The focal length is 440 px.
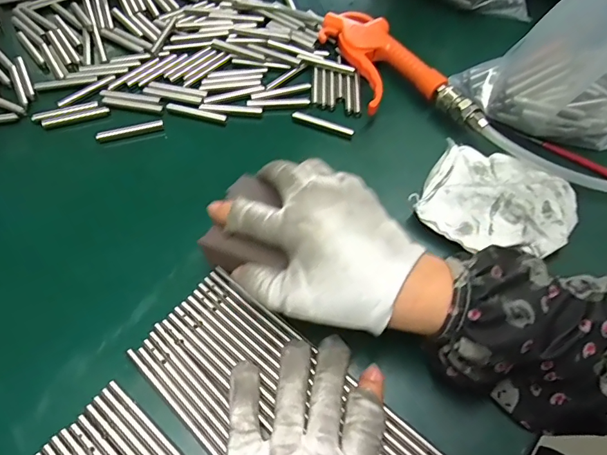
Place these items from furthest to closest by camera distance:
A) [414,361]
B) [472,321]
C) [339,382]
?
[414,361], [339,382], [472,321]

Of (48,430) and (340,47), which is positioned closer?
(48,430)

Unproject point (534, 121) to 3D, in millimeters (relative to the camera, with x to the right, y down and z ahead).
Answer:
(197, -91, 379)

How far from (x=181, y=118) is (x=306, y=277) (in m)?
0.23

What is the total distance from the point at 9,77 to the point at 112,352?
0.31 metres

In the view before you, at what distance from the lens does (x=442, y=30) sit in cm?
50.2

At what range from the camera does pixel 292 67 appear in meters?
0.43

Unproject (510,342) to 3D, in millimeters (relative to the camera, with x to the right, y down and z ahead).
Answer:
(111, 62, 241)

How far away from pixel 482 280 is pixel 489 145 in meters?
0.17

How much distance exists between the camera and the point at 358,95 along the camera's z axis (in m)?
0.42

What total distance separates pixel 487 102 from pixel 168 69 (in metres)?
0.31

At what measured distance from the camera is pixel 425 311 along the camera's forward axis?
0.833 ft

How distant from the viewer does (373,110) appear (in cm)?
38.6

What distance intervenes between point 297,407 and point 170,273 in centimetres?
13.6

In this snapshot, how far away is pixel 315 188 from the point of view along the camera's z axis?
0.28 m

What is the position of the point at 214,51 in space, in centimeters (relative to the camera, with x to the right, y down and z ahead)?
(-9.0, -17.7, 44.3)

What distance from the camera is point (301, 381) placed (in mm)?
276

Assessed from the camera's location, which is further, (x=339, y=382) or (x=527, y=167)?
(x=527, y=167)

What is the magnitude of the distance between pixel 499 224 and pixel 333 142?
0.16 metres

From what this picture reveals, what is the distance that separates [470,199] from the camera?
34.3 centimetres

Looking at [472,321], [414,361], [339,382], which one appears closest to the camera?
[472,321]

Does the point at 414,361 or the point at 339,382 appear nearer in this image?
the point at 339,382

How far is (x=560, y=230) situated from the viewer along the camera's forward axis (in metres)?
0.33
